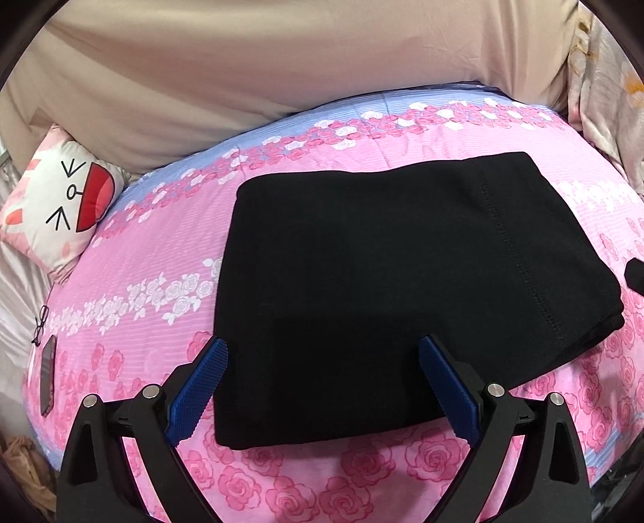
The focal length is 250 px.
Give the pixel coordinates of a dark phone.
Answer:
(47, 374)

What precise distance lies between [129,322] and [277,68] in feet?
1.602

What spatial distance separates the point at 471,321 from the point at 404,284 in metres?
0.046

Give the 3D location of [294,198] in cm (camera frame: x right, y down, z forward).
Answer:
(-2.4, -5.9, 19.9)

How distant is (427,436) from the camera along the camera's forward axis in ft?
0.393

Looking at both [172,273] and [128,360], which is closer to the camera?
[128,360]

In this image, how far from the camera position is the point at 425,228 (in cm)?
16.0

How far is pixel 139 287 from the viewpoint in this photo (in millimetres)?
276

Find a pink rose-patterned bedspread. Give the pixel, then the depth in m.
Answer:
(169, 258), 0.294 m

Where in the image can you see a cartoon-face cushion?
(60, 205)

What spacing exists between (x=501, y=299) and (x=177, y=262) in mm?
337

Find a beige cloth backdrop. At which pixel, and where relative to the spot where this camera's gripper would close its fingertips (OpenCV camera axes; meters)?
(282, 60), offset (-0.074, -0.422, 0.208)

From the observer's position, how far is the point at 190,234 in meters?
0.313

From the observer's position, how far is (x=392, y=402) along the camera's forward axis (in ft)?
0.357

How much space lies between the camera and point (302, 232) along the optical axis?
0.581 ft

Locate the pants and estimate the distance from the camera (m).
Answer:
[387, 282], 0.146 m

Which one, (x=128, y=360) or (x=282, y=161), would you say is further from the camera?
(x=282, y=161)

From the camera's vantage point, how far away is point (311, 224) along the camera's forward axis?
0.180m

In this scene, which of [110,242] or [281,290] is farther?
[110,242]

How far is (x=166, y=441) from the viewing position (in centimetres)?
4.4

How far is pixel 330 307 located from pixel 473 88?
659 millimetres

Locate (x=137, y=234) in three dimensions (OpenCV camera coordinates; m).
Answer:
(-0.350, -0.066, 0.374)
